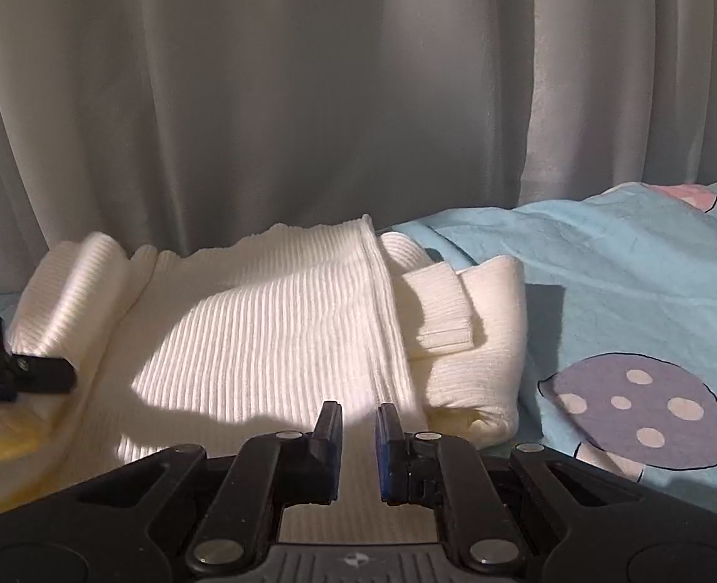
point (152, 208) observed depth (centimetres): 43.6
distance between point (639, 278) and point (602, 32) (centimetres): 25.3
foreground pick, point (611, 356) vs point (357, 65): point (611, 356)
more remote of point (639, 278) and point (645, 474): point (639, 278)
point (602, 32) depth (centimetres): 34.7
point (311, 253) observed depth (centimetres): 31.5
